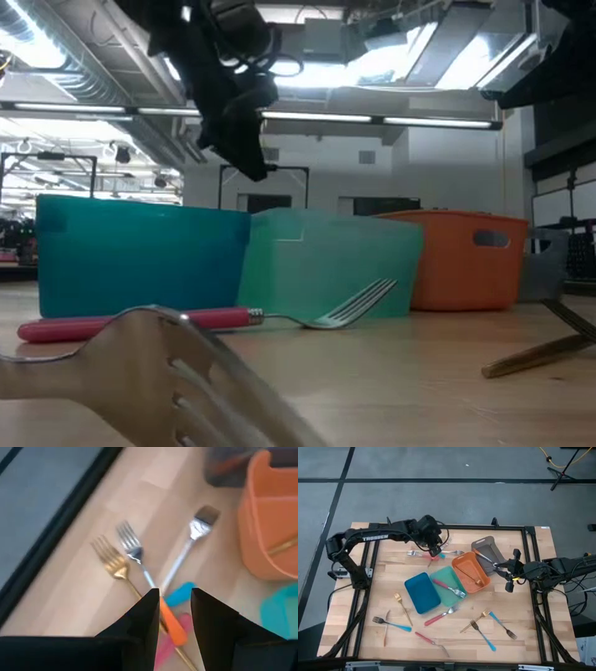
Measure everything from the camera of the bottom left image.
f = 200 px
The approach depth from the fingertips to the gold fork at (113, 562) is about 155 mm.
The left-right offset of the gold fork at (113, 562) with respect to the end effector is 66 mm left.
